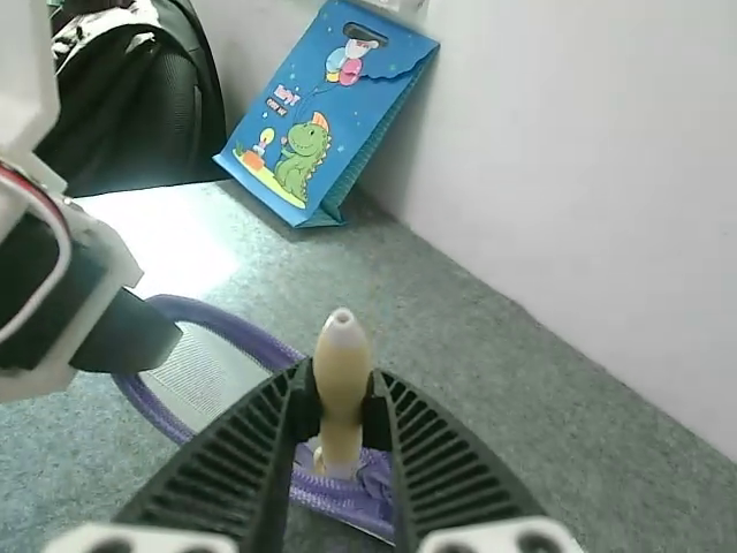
Operator: Work out how far point column 107, row 37 is from the camera's viewpoint.
Robot: 703 millimetres
Operator: Give me the range from the camera to point column 299, row 158.
Robot: 614 millimetres
Operator: Tell me the distance from the viewpoint to point column 449, row 196.
Robot: 604 millimetres
